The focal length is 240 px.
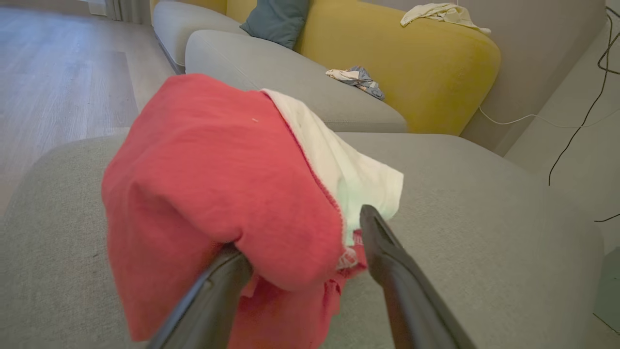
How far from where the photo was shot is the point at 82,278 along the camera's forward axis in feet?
0.546

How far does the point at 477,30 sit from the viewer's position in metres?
0.897

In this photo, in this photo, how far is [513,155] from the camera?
1092mm

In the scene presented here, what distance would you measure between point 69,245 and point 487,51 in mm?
1160

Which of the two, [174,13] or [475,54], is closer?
[475,54]

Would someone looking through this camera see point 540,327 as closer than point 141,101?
Yes

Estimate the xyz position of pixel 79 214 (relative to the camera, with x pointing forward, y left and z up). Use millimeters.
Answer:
(211, 207, -36)

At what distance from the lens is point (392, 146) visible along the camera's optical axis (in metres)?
0.510

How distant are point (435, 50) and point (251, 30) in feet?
3.627

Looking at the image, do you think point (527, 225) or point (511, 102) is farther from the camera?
point (511, 102)

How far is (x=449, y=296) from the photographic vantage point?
224 millimetres

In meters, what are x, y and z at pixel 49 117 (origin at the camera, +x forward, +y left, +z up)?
(0.890, 1.003, 0.221)

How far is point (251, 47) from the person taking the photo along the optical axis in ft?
3.648

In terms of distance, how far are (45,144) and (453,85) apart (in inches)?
55.94

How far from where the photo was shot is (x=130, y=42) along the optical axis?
6.358 ft

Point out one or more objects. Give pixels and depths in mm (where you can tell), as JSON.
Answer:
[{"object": "white panel", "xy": [339, 169]}, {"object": "seat", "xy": [460, 218], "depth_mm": 338}, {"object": "grey sofa", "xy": [291, 77], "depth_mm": 820}]

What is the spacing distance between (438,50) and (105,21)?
3155mm

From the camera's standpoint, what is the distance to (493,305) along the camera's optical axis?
0.231 m
